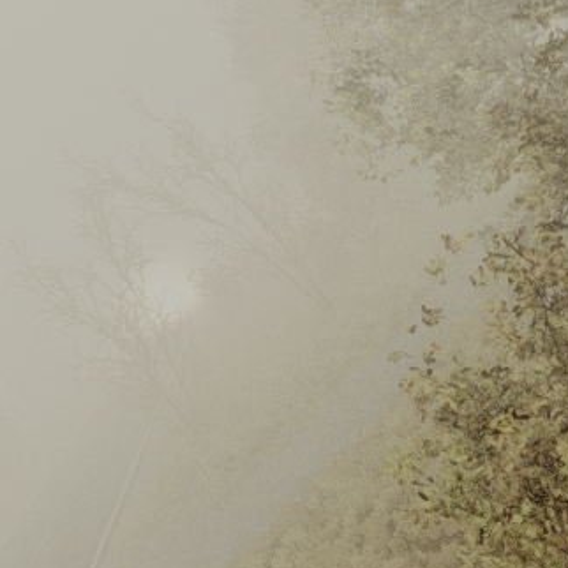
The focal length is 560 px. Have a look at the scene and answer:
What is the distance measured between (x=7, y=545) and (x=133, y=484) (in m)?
7.19

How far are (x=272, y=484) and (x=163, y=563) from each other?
3303 millimetres

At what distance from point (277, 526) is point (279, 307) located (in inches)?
660

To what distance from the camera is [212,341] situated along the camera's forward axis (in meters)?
30.7

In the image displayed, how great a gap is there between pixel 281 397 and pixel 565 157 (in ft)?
44.5

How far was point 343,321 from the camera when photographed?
20.0m

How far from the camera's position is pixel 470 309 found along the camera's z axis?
1570cm

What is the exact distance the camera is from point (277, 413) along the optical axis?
18111 mm

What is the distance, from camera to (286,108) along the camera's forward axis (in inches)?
1078

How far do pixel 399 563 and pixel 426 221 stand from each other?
16.4 m

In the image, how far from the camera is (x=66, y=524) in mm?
21270

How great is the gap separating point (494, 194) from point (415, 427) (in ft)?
39.1

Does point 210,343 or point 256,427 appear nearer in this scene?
point 256,427

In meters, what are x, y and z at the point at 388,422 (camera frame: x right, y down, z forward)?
(2.31, 2.97, 12.45)

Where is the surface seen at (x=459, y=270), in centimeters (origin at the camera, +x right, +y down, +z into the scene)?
(582, -48, 1840)

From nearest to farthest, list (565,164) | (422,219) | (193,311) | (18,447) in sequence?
(565,164) < (422,219) < (18,447) < (193,311)

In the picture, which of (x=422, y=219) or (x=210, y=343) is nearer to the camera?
(x=422, y=219)

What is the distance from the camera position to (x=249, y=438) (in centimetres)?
1775

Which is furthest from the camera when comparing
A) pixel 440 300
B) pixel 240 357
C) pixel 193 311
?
pixel 193 311

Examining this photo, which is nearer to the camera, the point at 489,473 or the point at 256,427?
the point at 489,473

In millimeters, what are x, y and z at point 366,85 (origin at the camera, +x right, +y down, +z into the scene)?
(1362, -3280, 9001)

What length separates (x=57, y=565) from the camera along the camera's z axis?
18.7 m
